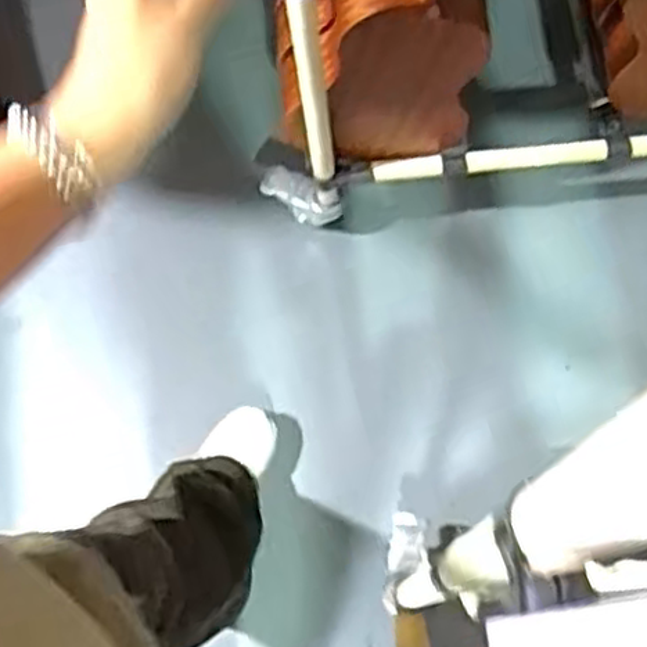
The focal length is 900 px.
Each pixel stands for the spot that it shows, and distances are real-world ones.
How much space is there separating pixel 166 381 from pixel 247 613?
0.344m

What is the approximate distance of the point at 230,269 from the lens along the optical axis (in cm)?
131.6

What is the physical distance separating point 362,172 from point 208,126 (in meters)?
0.255

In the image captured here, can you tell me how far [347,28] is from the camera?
0.949 m

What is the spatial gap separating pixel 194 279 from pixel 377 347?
0.285 m

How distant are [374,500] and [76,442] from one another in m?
0.434

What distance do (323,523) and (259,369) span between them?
0.238 metres

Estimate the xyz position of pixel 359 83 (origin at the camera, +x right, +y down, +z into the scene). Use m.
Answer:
(0.041, -0.274, 1.020)

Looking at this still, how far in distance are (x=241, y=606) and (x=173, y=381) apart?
0.331 meters

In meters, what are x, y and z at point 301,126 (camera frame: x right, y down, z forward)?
(-0.028, -0.251, 1.140)

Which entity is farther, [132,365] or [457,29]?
[132,365]

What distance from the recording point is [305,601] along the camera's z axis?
1209 mm

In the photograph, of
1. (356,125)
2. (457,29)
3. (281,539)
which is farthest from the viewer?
(281,539)

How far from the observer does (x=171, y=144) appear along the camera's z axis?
1324 millimetres

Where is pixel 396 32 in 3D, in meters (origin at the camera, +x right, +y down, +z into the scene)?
(0.078, -0.309, 0.948)

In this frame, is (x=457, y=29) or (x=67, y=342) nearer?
(x=457, y=29)

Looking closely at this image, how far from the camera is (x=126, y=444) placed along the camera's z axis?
130.4cm

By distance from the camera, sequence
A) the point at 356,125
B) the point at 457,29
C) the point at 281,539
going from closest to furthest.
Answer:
1. the point at 457,29
2. the point at 356,125
3. the point at 281,539

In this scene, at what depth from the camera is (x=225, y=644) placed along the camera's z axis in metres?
1.113

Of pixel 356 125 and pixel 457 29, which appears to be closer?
pixel 457 29

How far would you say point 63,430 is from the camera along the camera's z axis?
4.280ft

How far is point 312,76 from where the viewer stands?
1022mm

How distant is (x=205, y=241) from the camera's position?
4.307 feet
